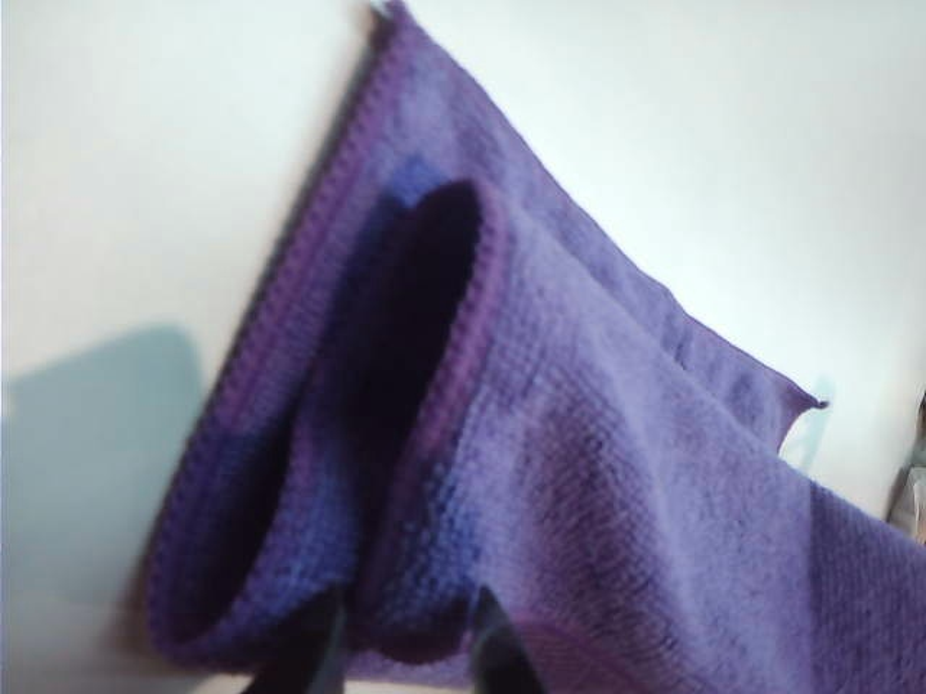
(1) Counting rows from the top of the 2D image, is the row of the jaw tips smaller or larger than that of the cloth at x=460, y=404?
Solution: larger
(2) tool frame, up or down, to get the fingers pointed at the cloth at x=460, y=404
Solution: up
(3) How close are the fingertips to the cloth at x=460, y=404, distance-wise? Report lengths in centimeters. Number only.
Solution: 3.1
